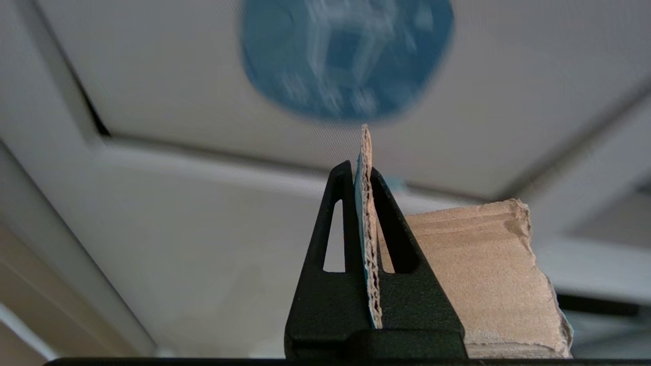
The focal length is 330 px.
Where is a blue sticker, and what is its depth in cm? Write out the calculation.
Location: (342, 55)
Endpoints: (243, 60), (439, 60)
Span in pixels = 439 - 243 = 196 px
Real span ≈ 9.5 cm
Depth = focal length * real span / span in pixels = 330 * 9.5 / 196 = 16.0 cm
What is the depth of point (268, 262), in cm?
31.1
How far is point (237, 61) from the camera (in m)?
0.160
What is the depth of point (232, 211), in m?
0.241
